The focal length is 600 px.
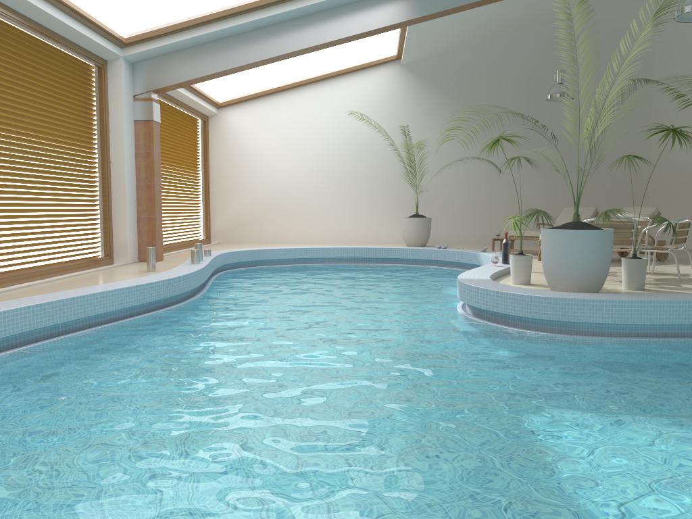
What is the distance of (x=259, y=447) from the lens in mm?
2760

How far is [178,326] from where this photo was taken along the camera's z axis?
18.4ft

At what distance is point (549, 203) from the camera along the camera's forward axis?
45.6 feet

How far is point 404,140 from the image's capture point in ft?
43.7

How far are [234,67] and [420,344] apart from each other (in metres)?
6.02

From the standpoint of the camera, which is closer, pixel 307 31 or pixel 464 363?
pixel 464 363

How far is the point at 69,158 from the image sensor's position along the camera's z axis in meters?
8.19

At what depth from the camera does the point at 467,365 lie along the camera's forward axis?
4194 millimetres

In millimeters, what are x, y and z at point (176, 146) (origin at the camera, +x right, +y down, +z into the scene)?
(-3567, -2385, 12627)

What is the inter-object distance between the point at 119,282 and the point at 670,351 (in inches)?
202

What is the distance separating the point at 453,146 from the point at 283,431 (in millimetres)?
11817

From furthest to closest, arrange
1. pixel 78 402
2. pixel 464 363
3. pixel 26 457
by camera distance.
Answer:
pixel 464 363
pixel 78 402
pixel 26 457

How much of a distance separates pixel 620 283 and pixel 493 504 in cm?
521

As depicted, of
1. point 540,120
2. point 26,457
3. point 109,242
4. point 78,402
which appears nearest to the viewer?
point 26,457

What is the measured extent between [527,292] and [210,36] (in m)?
6.17

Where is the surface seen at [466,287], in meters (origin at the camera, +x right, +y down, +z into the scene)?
(1.23, 0.29, 6.10)

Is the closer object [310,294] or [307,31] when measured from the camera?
[310,294]

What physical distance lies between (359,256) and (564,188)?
5443mm

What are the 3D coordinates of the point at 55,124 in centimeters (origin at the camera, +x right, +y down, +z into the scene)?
(-380, -177, 783)

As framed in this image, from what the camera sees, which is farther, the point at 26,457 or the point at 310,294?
the point at 310,294

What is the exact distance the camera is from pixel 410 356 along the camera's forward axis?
446 centimetres

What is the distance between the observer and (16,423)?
3.07 metres

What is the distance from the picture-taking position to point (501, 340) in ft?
16.4
